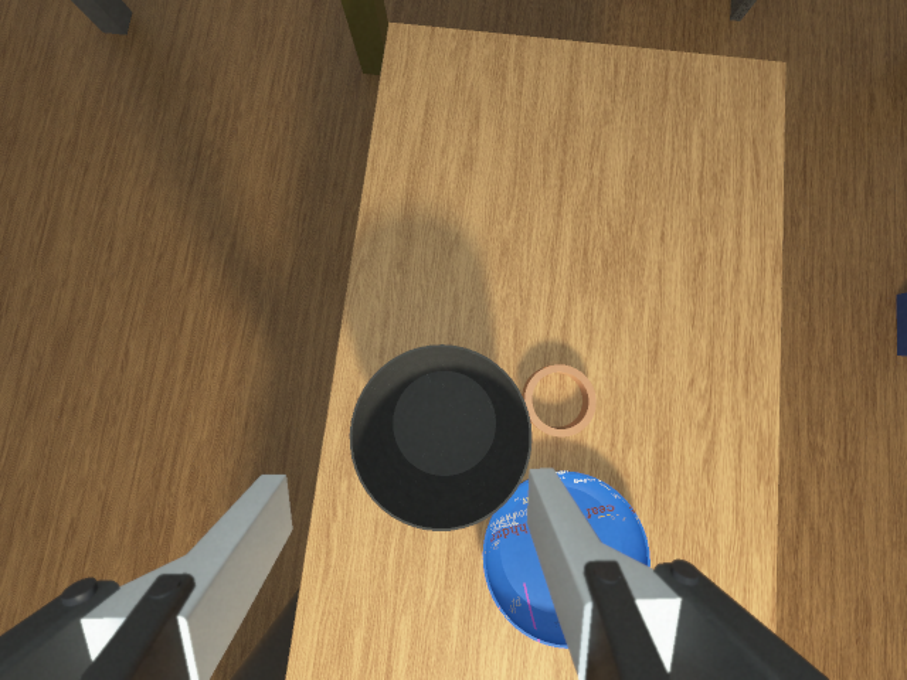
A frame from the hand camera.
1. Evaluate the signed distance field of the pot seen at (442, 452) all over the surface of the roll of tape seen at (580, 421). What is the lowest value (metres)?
0.029 m
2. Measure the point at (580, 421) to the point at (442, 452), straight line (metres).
0.190 m
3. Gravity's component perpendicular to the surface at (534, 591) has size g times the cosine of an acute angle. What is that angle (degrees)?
0°
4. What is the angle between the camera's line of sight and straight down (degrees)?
7°
